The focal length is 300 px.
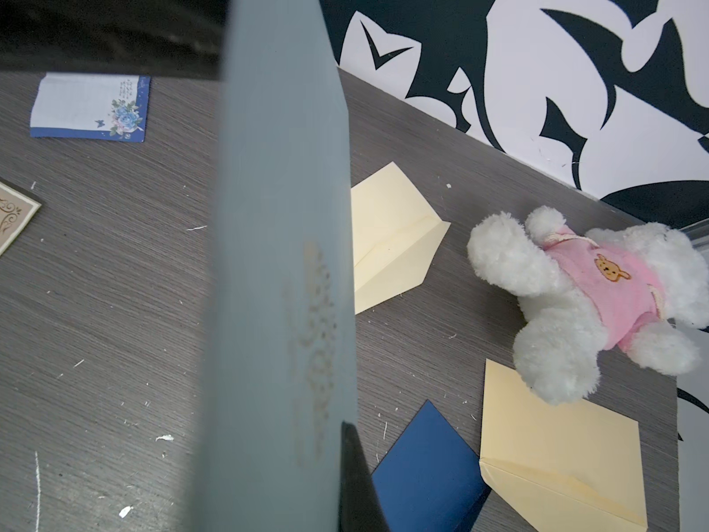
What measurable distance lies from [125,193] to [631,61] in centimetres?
63.6

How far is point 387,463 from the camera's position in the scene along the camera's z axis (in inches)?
12.43

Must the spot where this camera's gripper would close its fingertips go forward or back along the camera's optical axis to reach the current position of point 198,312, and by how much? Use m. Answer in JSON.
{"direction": "forward", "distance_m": 0.231}

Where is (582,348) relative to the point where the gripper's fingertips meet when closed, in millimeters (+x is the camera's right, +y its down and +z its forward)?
(218, 21, 194)

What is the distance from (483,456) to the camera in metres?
0.335

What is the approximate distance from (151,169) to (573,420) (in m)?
0.595

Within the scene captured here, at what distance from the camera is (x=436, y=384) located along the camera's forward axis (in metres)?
0.355

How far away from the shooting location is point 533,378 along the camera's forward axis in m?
0.289

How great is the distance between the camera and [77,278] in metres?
0.310

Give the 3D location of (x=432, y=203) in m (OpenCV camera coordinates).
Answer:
(0.111, -0.084, 0.437)

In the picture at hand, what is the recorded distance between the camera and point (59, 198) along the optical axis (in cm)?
32.9

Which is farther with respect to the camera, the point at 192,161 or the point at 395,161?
the point at 395,161

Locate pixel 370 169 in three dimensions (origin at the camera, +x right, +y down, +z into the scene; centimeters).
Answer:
(2.1, -13.0, 43.4)

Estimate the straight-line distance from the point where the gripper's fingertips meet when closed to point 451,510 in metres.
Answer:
0.308

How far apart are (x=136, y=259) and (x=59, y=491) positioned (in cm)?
21.1

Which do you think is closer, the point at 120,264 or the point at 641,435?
the point at 120,264

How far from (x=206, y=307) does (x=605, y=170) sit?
628 millimetres

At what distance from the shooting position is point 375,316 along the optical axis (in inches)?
14.34

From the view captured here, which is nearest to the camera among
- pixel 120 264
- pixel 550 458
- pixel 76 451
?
pixel 76 451

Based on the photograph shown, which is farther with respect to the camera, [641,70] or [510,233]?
[641,70]

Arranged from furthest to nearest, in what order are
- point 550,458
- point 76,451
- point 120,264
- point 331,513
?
1. point 550,458
2. point 120,264
3. point 76,451
4. point 331,513

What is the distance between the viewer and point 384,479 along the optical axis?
311 millimetres

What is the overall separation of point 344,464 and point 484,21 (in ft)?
1.652

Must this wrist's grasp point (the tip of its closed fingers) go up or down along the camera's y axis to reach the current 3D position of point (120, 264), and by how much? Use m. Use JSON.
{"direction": "up", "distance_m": 0.053}

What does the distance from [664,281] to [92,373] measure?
24.77 inches

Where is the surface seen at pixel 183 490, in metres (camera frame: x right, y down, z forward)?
(-0.164, 0.200, 0.276)

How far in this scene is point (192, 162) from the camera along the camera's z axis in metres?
0.377
